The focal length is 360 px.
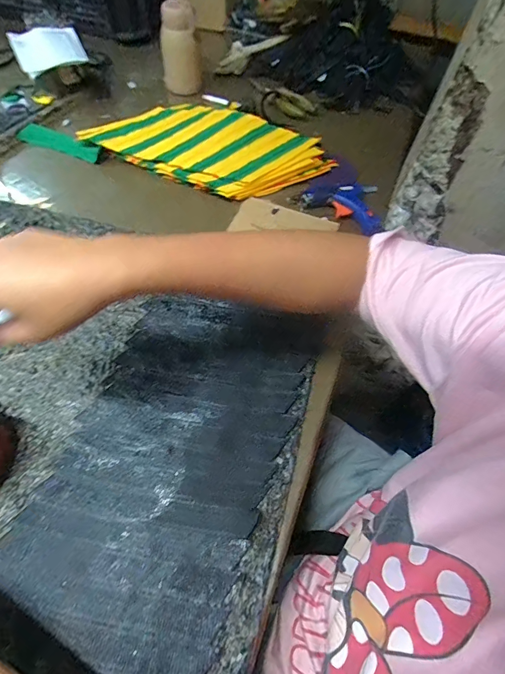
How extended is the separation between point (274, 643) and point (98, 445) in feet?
0.992

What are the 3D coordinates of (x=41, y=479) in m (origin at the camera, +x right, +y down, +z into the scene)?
(-0.203, 0.137, 0.350)

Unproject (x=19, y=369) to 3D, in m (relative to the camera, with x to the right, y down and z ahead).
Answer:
(-0.264, 0.037, 0.411)

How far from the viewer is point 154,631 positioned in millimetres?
296

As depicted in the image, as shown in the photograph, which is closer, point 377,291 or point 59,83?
point 377,291

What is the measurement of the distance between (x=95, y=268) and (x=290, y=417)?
254 millimetres

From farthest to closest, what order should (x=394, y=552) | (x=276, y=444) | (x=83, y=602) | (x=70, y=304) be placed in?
(x=276, y=444) → (x=83, y=602) → (x=394, y=552) → (x=70, y=304)

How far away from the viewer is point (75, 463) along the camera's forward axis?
1.178 ft

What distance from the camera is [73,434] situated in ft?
1.232

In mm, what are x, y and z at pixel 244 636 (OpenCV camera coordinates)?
(-7, 247, 301)

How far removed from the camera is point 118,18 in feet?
2.693

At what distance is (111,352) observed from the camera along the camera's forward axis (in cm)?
42.9

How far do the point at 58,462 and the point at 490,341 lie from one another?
0.385 metres

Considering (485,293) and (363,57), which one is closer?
(485,293)

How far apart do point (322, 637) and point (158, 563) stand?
0.214 metres

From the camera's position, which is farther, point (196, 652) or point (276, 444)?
point (276, 444)

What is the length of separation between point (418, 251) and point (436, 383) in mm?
110

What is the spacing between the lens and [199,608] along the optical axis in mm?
307

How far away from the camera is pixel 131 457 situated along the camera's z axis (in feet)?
1.201

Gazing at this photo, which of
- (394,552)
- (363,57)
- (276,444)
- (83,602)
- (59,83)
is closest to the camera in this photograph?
(394,552)

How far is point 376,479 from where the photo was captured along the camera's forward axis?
485 mm

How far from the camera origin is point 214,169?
0.660 m

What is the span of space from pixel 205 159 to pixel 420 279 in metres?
0.534
